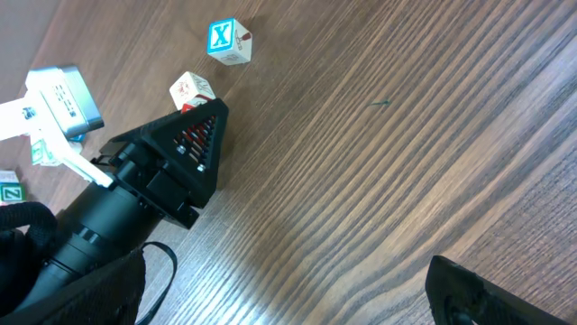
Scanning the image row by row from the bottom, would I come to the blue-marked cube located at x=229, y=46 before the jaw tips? No
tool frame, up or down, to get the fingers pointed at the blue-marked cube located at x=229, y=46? up
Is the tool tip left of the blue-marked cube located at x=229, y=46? No
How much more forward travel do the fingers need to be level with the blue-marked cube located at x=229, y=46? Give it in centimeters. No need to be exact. 21
